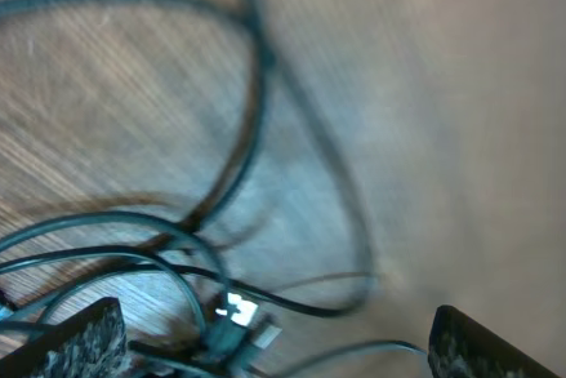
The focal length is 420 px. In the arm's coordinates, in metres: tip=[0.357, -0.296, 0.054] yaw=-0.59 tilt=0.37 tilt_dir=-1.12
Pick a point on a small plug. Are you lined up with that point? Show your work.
Small plug: at (237, 316)
Where the gripper would land: (221, 168)
Error right in the image ~ 0.001 m
Error up in the image ~ -0.084 m
Image right, in the arm's axes = (cos(yaw), sin(yaw)) = (cos(-0.59), sin(-0.59)) = (0.831, -0.556)
Image up, in the arm's axes = (-sin(yaw), cos(yaw)) = (0.556, 0.831)
Move = error right * image right + error up * image up = 0.001 * (0.831, -0.556) + (-0.084) * (0.556, 0.831) = (-0.046, -0.070) m
Goal = tip + move = (0.357, -0.296) + (-0.046, -0.070) = (0.311, -0.366) m
Length of the move = sqrt((-0.046)**2 + (-0.070)**2) = 0.084 m
Lined up (within 0.02 m)? 0.084 >= 0.02, so no
